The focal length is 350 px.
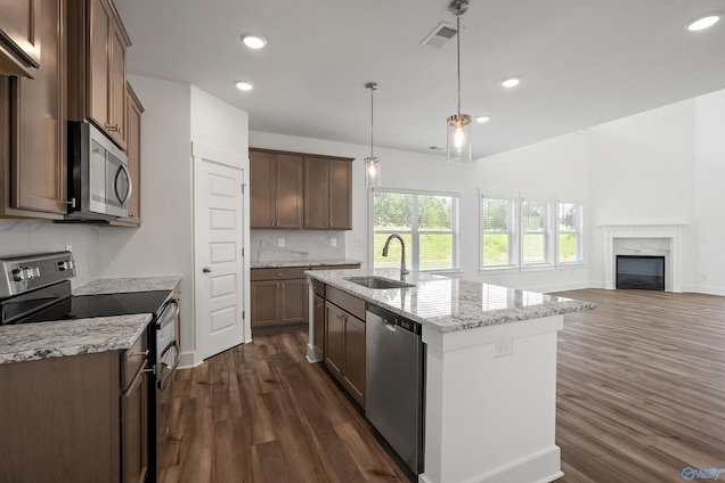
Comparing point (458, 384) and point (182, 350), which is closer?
point (458, 384)

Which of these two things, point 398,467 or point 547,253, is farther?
point 547,253

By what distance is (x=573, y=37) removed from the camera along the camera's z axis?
2.55 meters

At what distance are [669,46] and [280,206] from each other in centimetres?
415

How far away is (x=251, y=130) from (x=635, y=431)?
5075mm

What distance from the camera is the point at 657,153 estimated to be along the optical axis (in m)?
7.82

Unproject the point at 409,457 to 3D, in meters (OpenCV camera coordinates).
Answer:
(0.24, 1.10, 1.76)

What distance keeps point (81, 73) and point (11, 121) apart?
1.84ft

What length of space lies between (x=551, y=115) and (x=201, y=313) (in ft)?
15.1

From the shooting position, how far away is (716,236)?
7147 mm

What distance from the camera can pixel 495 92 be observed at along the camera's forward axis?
3.57 meters

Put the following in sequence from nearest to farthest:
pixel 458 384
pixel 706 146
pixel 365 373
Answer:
pixel 458 384, pixel 365 373, pixel 706 146

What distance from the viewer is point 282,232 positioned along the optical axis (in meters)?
5.03

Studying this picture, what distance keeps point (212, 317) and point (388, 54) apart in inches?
118

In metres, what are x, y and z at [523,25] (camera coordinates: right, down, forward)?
(1.13, -1.51, 2.41)

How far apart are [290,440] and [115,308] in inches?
49.6

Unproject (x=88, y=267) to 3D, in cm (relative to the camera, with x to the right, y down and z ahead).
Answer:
(-218, 20, 275)

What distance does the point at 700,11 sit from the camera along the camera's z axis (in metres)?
2.26

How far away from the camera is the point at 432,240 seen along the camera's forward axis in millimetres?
6332

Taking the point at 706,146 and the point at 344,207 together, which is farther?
the point at 706,146

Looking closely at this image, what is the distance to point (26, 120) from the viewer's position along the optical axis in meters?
1.22

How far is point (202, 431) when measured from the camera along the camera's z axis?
7.32 feet

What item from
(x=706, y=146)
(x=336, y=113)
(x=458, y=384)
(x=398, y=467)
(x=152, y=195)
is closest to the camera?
(x=458, y=384)
